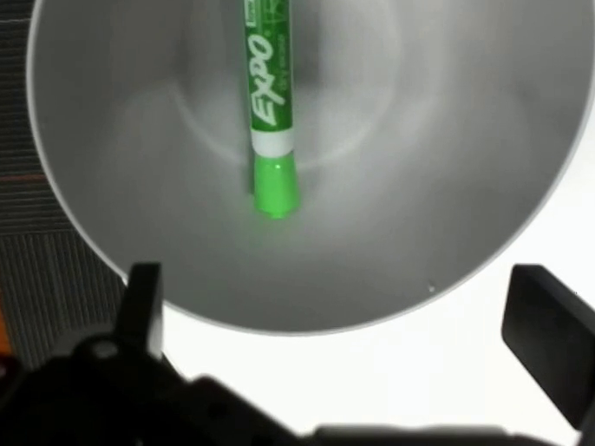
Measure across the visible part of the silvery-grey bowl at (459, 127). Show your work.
Physical size ~ 17.4 cm
Edge pixels: (29, 117), (586, 117)
Apparent size = 586 - 29 = 557 px
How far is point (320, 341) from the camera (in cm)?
32.0
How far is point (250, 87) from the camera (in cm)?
24.1
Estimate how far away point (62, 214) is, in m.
1.112
